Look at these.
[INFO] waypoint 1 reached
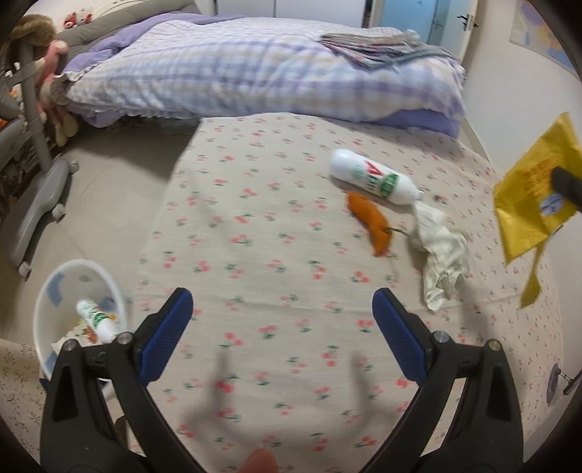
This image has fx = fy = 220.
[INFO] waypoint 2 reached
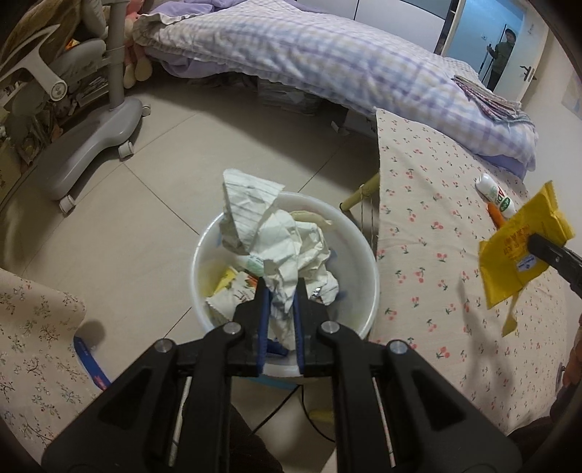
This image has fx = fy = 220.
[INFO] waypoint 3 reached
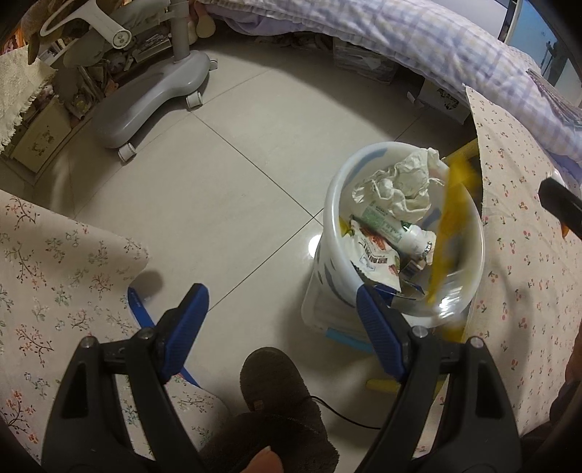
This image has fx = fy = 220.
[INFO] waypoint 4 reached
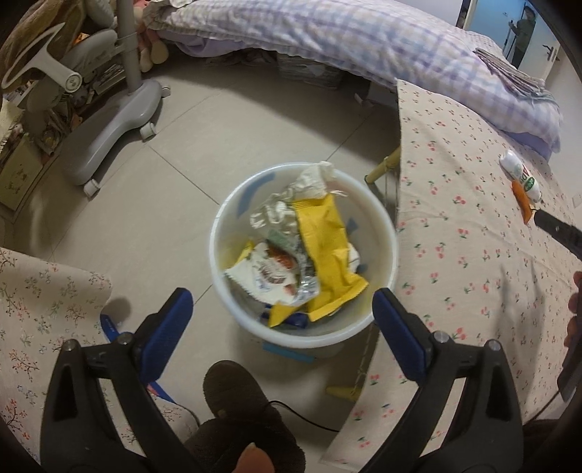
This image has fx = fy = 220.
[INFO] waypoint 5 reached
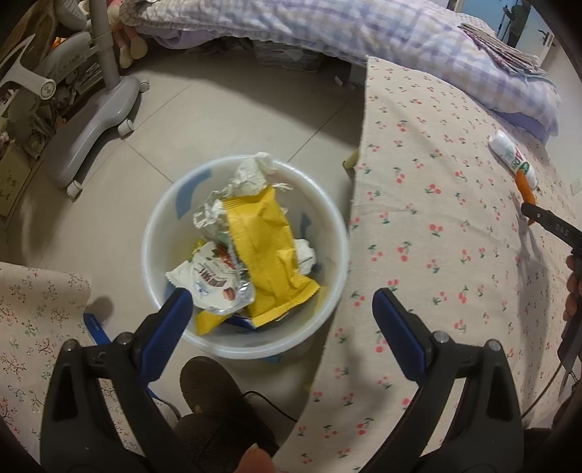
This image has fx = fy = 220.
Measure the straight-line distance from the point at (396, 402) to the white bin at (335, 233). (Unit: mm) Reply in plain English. ~162 mm
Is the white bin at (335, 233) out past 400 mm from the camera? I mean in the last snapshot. No.
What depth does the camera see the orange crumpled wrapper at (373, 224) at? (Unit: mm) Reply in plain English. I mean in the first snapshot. Approximately 215 mm.
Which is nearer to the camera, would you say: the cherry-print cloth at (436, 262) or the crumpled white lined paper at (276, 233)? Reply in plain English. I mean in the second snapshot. It looks like the crumpled white lined paper is nearer.
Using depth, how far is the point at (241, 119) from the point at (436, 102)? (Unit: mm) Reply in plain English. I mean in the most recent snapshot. That's roughly 565 mm.
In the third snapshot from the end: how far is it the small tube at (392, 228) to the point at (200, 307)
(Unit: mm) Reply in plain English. About 215 mm.
